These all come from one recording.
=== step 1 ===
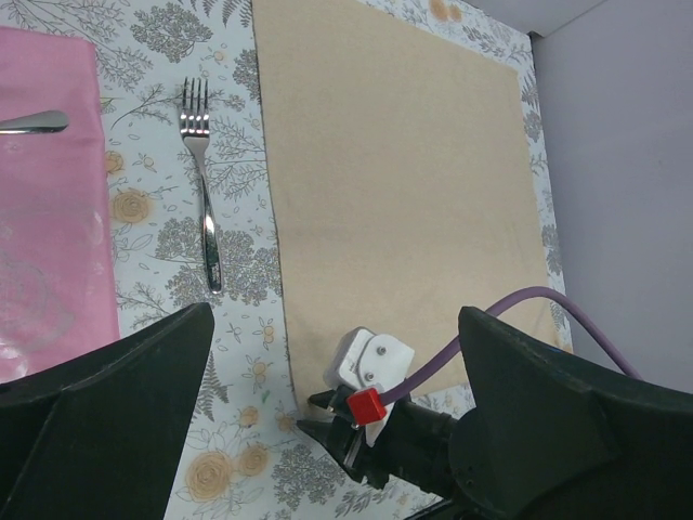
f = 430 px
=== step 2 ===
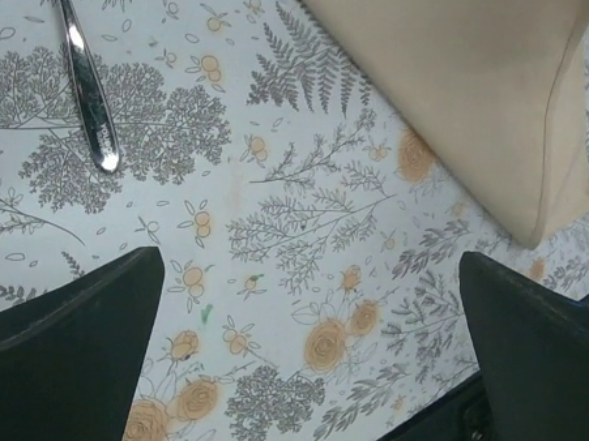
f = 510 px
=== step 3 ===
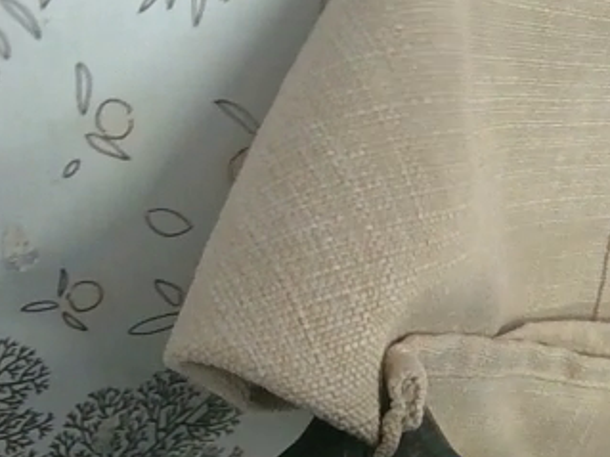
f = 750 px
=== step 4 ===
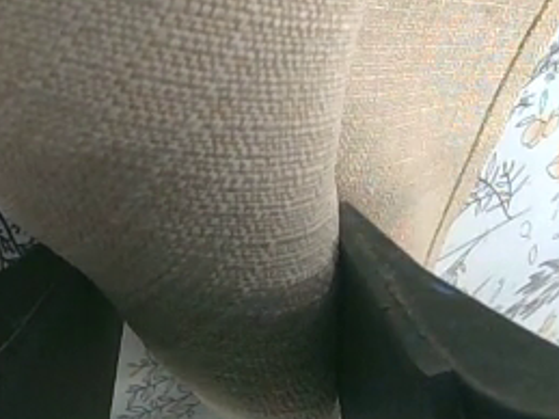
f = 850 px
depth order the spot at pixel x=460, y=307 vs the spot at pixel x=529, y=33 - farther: spot at pixel x=529, y=33
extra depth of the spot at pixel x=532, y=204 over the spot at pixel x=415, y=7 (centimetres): 11.3
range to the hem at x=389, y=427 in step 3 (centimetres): 12.4
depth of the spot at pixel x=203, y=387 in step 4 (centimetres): 13.3
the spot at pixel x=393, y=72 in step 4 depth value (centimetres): 18.2
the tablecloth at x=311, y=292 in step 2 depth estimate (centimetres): 38.2
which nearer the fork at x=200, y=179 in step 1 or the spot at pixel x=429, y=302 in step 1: fork at x=200, y=179 in step 1
